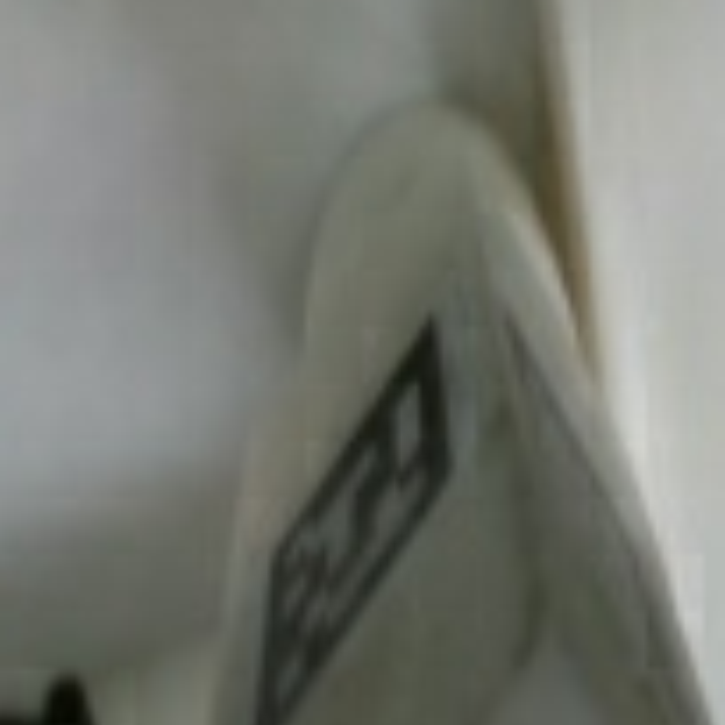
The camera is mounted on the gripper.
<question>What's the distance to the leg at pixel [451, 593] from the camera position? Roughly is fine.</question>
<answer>Roughly 7 cm.</answer>
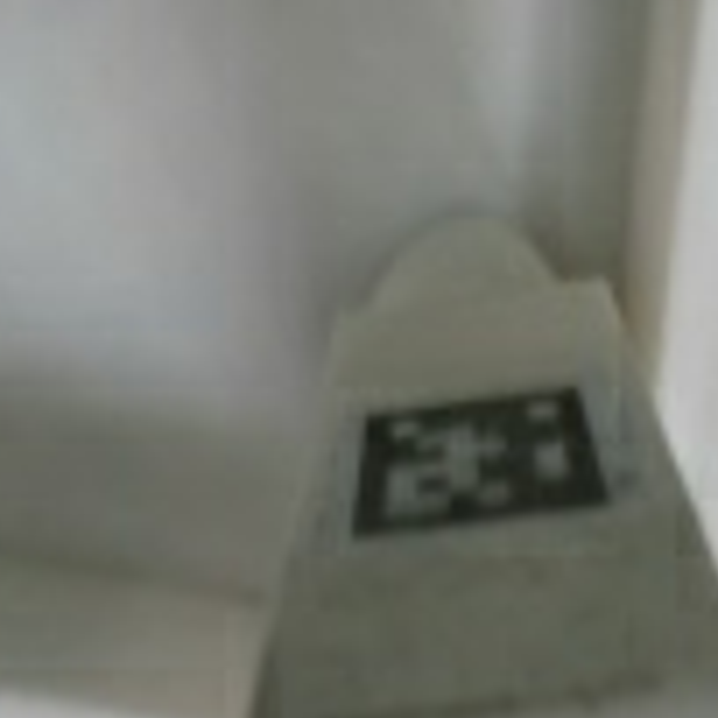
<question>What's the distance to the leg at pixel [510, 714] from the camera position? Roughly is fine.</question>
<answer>Roughly 7 cm.</answer>
